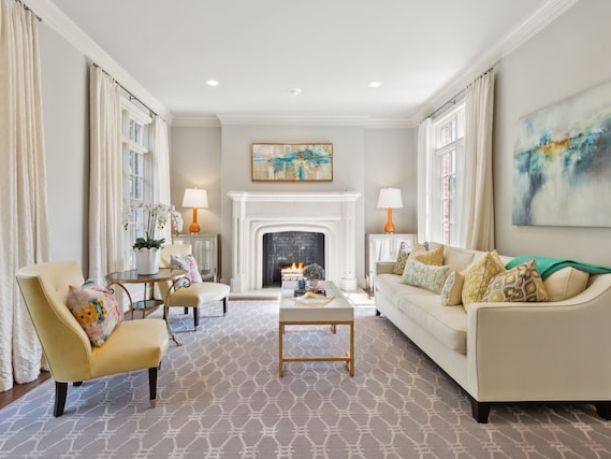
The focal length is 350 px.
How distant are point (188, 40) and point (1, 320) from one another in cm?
289

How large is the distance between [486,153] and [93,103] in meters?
4.15

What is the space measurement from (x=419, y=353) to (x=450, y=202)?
9.18 feet

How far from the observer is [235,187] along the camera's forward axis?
19.4ft

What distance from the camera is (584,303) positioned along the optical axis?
207 cm

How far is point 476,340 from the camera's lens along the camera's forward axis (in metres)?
2.07

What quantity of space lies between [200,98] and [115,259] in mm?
2628

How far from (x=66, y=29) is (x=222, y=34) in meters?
1.39

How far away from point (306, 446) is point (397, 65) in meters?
3.89

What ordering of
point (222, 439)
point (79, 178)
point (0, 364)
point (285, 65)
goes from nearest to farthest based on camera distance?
point (222, 439) → point (0, 364) → point (79, 178) → point (285, 65)

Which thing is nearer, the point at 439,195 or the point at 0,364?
the point at 0,364

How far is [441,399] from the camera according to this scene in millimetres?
2366

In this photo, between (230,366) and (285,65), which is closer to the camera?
(230,366)

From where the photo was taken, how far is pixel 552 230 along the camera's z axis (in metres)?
3.02

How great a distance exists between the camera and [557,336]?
2.08m

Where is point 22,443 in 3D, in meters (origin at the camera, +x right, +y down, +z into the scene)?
(-1.53, 1.15, 1.83)

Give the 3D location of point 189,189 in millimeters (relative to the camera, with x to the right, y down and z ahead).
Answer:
(-1903, -650, 5618)

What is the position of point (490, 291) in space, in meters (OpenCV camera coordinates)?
(1.26, 0.43, 2.41)

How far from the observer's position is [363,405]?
2271mm

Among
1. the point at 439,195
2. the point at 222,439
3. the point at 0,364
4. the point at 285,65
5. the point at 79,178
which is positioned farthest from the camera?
the point at 439,195

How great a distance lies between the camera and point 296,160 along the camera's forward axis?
5.90m

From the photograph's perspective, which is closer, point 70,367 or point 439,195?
point 70,367

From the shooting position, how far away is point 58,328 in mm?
1962
